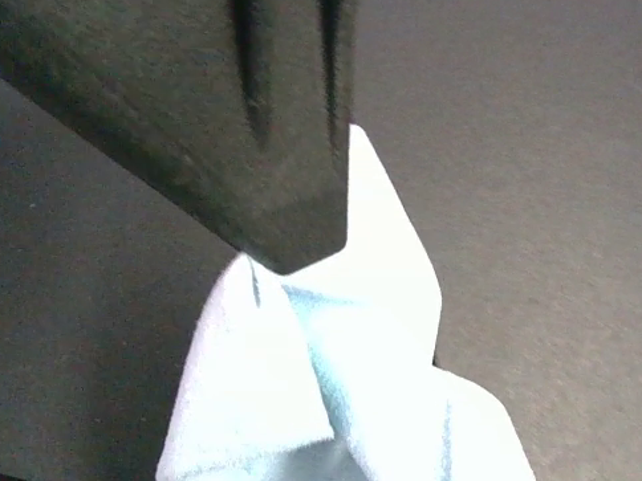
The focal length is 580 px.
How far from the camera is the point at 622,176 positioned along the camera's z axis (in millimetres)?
177

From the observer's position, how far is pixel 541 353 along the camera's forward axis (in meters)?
0.155

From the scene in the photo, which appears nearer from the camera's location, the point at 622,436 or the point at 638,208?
the point at 622,436

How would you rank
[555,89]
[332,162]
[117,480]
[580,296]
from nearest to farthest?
[332,162] → [117,480] → [580,296] → [555,89]

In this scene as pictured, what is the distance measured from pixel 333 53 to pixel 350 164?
0.019 metres

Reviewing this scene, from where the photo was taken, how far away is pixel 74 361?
148mm

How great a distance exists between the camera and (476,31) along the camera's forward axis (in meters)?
0.194

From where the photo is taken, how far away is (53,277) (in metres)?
0.155

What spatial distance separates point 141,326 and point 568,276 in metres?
0.119

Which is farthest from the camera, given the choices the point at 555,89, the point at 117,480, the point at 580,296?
the point at 555,89

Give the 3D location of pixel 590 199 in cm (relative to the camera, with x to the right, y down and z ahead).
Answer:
(8.5, -1.3, 17.4)

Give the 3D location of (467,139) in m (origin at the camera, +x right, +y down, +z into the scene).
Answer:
(0.046, -0.032, 0.178)

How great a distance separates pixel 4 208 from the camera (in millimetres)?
161

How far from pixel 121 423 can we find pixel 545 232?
126mm

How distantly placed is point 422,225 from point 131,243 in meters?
0.080

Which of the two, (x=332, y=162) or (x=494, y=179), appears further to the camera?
(x=494, y=179)

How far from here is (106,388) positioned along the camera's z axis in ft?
0.480

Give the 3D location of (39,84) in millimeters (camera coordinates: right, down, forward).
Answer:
(-24, -13, 52)

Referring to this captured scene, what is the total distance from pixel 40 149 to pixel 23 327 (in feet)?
0.164

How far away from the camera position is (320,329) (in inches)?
3.82

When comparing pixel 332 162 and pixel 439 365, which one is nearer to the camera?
pixel 332 162

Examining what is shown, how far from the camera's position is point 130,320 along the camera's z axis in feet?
0.501

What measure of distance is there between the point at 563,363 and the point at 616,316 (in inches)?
0.92
